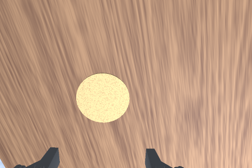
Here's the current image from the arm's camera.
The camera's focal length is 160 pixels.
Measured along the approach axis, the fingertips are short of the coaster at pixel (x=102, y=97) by 4.9 inches.
